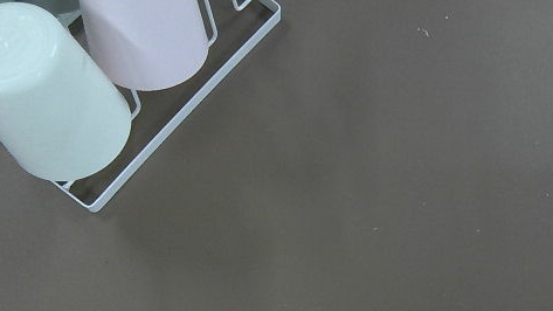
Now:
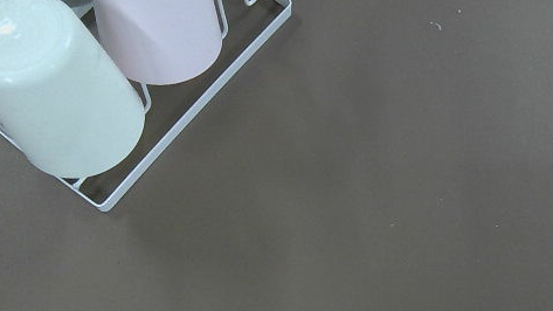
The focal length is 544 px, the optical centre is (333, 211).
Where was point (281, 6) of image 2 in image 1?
[270, 11]
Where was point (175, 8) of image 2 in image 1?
[161, 18]
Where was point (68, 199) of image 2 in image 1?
[58, 200]
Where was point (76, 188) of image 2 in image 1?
[66, 190]
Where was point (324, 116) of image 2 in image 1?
[311, 120]
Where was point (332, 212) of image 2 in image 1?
[317, 215]
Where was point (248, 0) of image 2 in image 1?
[237, 5]
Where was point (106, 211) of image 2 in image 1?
[96, 211]
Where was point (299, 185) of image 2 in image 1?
[285, 188]
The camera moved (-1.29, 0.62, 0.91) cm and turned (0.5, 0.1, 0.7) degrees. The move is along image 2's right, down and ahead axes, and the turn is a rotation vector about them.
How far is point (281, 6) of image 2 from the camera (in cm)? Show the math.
Same point in image 1: (270, 11)
Lens distortion: small
Corrected for the turn = (270, 11) rotated by (-0.5, -0.1, -0.7) degrees = (267, 17)
Shift in x = 267 - 281 = -14 px
Pixels from centre = 267 - 333 = -66 px
Depth = (focal length × move right - pixels from centre × move ahead) / shift = (544 × (-1.29) - (-66) × 0.91) / (-14) = (-701.76 - (-60.06)) / (-14) = -641.7 / (-14) = 45.8 cm
